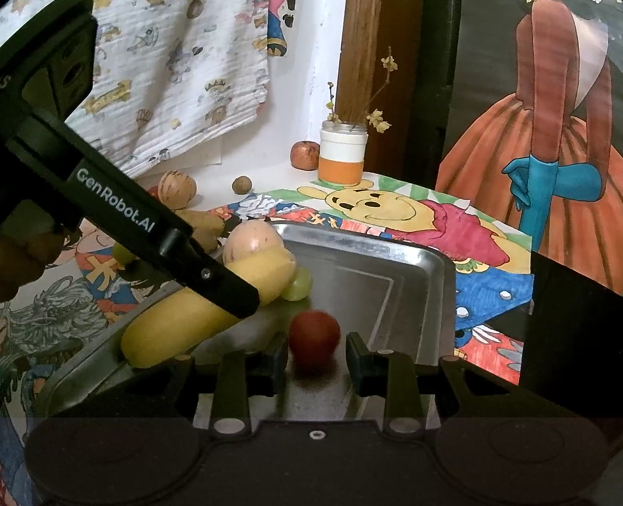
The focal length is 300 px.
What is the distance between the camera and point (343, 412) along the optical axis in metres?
0.141

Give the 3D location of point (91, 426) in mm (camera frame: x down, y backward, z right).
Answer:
(36, -43, -48)

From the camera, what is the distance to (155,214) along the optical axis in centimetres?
9.1

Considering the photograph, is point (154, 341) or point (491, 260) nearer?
point (154, 341)

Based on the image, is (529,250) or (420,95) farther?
(420,95)

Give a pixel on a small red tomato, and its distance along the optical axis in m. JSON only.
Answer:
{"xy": [314, 338], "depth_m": 0.144}

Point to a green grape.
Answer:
(299,287)

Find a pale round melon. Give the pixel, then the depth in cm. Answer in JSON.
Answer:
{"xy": [254, 240], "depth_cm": 22.7}

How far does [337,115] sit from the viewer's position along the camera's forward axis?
1.667ft

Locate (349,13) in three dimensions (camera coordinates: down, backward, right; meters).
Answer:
(-0.490, -0.463, 0.073)

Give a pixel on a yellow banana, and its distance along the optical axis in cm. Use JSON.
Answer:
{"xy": [186, 316], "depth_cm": 15.0}

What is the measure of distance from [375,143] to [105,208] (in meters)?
0.601

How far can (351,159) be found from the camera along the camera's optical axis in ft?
1.594

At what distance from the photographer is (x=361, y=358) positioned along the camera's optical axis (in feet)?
0.353

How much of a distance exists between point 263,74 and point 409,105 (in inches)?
15.24

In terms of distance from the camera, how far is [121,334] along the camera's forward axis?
0.537 feet

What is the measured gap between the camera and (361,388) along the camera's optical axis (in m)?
0.103

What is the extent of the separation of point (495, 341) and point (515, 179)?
1.822 ft

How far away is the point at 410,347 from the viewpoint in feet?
0.595

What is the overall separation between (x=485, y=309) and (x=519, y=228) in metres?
0.527

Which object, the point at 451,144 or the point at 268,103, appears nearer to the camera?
the point at 268,103

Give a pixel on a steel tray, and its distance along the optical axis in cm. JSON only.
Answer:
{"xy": [429, 267], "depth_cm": 26.3}
